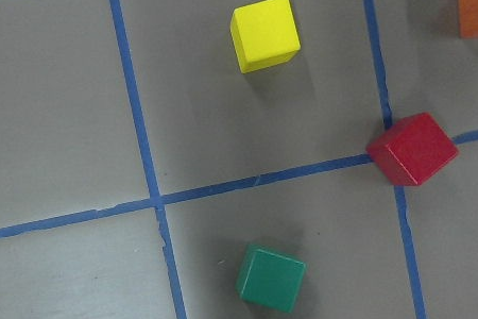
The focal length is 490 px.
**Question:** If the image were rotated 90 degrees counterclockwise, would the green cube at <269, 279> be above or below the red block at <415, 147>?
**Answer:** below

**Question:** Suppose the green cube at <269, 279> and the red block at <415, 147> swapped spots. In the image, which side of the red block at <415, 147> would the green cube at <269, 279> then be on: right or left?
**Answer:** right

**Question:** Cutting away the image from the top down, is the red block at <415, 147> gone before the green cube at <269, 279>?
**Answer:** yes

